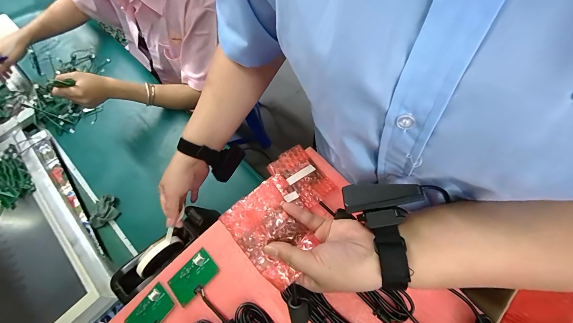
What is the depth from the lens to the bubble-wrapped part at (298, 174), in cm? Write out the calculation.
Edge pixels: (281, 154), (319, 200)
True span across the view ≈ 9.7 cm
Apparent span = sqrt((319 - 281)^2 + (200 - 154)^2) = 60 px
Focal length ≈ 250 px
Distance = focal length * true span / apparent span = 250 * 9.7 / 60 = 40.4 cm
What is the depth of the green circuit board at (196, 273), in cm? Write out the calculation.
Edge pixels: (211, 257), (175, 295)
True span across the view ≈ 7.6 cm
Apparent span = sqrt((211 - 175)^2 + (295 - 257)^2) = 52 px
Distance = focal length * true span / apparent span = 250 * 7.6 / 52 = 36.5 cm
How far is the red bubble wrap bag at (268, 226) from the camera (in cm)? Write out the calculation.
Edge pixels: (240, 199), (298, 276)
True span across the view ≈ 10.6 cm
Apparent span = sqrt((298 - 240)^2 + (276 - 199)^2) = 96 px
Distance = focal length * true span / apparent span = 250 * 10.6 / 96 = 27.6 cm
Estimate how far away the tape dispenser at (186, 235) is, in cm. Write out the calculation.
Edge pixels: (116, 295), (210, 209)
True span across the view ≈ 23.9 cm
Apparent span = sqrt((210 - 116)^2 + (295 - 209)^2) = 127 px
Distance = focal length * true span / apparent span = 250 * 23.9 / 127 = 47.0 cm
